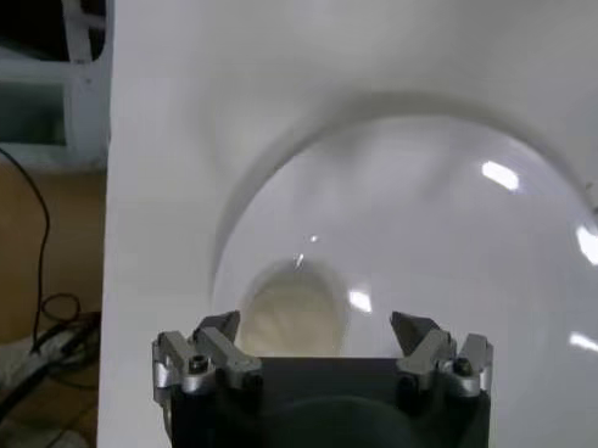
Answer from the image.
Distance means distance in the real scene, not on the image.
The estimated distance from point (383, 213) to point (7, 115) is 852 mm.
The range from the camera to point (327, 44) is 319 mm.
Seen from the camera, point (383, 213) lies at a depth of 324 mm.
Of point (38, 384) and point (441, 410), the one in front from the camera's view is point (441, 410).
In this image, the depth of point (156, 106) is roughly 321 mm.
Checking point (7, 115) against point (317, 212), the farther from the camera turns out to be point (7, 115).
